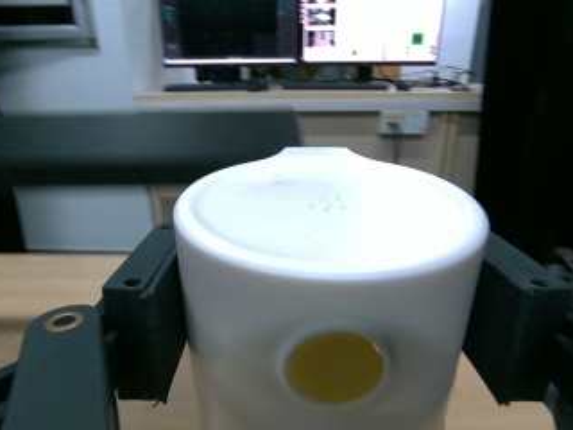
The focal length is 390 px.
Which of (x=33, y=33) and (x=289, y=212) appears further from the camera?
(x=33, y=33)

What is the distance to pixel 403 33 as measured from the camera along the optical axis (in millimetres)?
1635

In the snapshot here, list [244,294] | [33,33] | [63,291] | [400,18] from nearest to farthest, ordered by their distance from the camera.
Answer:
1. [244,294]
2. [63,291]
3. [33,33]
4. [400,18]

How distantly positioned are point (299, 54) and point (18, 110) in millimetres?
1139

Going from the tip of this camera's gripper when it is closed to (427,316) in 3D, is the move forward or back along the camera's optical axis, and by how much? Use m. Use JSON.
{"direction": "back", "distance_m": 0.049}

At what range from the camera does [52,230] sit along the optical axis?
5.412 ft

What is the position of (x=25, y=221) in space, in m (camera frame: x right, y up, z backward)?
(-1.108, -0.027, -1.634)

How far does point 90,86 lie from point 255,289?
160.8 centimetres

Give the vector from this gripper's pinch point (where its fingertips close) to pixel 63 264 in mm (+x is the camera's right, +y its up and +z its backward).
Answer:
(-306, -60, -403)

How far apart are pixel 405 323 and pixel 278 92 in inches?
59.00

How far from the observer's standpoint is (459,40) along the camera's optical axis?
1.654 meters

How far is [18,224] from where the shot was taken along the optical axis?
1644 mm

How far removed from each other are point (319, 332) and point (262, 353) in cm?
1.1

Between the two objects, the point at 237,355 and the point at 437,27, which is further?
the point at 437,27

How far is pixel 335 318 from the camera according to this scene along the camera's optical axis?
5.9cm

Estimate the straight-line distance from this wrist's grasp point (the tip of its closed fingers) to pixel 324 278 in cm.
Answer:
5.5

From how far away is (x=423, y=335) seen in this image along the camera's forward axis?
0.064 m

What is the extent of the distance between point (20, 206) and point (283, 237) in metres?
1.906

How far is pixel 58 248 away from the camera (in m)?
1.683

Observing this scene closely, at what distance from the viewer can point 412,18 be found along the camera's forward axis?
1609 millimetres

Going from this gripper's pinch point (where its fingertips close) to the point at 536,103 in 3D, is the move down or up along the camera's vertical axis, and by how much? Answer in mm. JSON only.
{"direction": "up", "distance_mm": 335}

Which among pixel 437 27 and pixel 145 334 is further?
pixel 437 27

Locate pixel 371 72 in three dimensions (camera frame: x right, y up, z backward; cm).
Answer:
(38.3, 64.0, -175.0)

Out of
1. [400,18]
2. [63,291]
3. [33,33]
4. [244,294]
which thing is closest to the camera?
[244,294]

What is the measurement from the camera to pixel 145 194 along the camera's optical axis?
1573 mm

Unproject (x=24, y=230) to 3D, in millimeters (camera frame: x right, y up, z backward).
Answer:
(-1130, -66, -1655)

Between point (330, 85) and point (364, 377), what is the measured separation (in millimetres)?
1604
